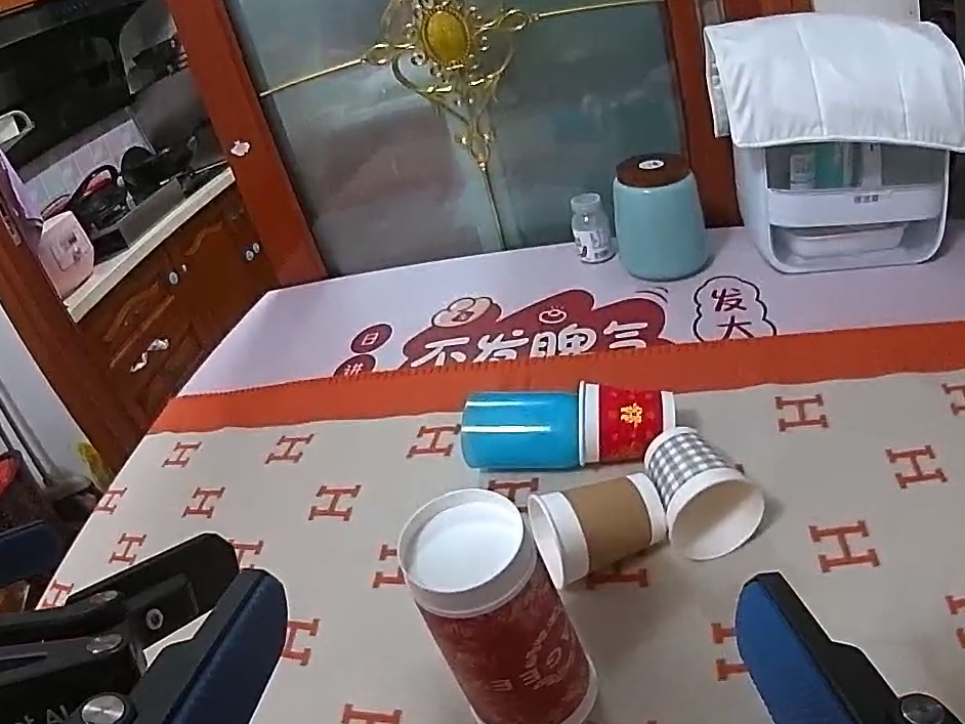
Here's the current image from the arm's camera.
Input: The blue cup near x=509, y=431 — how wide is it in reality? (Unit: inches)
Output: Approx. 2.6 inches.
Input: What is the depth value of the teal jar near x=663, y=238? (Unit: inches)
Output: Approx. 28.1 inches.
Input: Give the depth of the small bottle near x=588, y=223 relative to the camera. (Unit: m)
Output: Approx. 0.794 metres.
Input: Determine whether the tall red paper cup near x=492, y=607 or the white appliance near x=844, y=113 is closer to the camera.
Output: The tall red paper cup.
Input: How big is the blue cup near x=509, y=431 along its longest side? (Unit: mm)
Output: Approx. 99 millimetres.
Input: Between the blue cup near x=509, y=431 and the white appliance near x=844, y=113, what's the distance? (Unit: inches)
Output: Approx. 18.8 inches.
